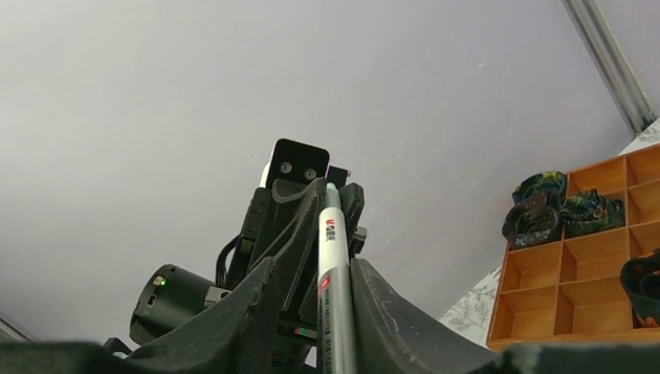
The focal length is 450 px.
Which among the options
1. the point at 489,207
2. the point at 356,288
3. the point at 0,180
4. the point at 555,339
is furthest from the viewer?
the point at 489,207

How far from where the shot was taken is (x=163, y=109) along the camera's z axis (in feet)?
2.157

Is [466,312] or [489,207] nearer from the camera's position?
[466,312]

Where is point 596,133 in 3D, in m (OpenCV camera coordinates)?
(0.490, -0.097, 0.848)

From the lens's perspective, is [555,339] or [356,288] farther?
[555,339]

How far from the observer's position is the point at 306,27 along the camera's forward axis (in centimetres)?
69.0

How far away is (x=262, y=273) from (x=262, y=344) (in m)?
0.028

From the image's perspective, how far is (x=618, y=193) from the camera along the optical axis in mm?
672

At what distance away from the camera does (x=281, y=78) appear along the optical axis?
692 millimetres

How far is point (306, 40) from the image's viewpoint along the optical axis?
0.693 metres

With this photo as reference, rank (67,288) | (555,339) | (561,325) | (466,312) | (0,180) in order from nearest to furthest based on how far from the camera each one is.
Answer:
(555,339)
(561,325)
(0,180)
(67,288)
(466,312)

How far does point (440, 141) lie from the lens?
77.4 centimetres

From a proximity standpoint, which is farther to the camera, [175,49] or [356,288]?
[175,49]

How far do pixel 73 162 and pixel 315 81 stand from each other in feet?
1.226

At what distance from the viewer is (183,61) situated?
2.146ft

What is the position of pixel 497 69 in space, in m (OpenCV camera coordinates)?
(0.279, -0.196, 0.778)

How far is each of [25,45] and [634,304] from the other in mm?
813

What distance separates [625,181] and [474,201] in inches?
8.94

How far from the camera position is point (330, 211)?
170mm

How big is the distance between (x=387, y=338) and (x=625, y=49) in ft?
2.966

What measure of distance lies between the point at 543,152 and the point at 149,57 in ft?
2.217

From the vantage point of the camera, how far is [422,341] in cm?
7.9

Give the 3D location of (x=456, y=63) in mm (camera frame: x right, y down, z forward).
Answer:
(206, -201, 758)
